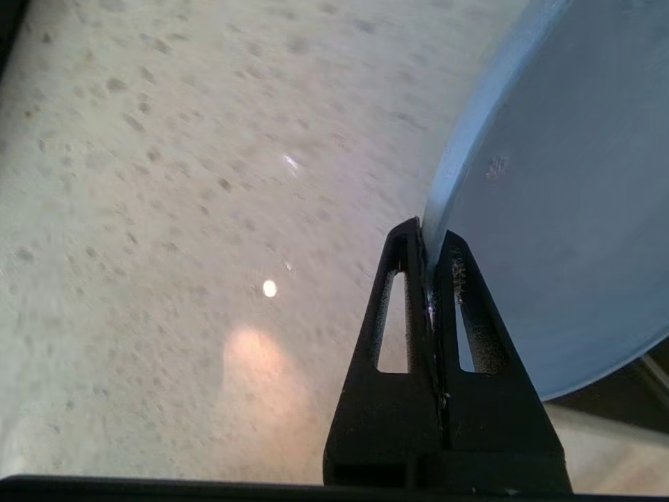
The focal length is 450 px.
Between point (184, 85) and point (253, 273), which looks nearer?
point (184, 85)

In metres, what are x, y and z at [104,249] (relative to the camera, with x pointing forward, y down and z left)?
(0.139, 0.000, 0.067)

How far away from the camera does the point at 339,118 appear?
139 mm

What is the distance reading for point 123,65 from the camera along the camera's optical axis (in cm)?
11.5

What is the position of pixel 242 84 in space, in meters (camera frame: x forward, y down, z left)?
(0.125, -0.045, 0.024)

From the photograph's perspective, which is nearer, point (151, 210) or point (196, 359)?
point (151, 210)

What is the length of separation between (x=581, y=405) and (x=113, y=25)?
1.191ft

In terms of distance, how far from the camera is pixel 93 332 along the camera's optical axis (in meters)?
0.152

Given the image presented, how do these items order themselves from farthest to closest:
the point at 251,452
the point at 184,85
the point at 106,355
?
the point at 251,452 > the point at 106,355 > the point at 184,85

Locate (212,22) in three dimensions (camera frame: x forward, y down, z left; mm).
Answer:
(115, -56, 30)

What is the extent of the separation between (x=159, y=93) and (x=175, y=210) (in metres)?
0.034

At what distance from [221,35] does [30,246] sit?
7.8 cm

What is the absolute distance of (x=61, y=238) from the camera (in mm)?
133

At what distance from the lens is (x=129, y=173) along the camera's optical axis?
0.129m

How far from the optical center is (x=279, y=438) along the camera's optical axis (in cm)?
21.6

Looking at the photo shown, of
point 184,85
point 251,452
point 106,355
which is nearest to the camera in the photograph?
point 184,85

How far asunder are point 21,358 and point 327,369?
109 millimetres

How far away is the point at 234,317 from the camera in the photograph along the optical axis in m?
0.167

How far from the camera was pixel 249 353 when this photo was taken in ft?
0.590

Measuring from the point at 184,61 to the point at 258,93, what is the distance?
0.020 metres

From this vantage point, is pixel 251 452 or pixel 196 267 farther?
pixel 251 452

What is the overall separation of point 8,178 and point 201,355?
3.28 inches

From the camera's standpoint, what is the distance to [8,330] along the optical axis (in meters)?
0.143
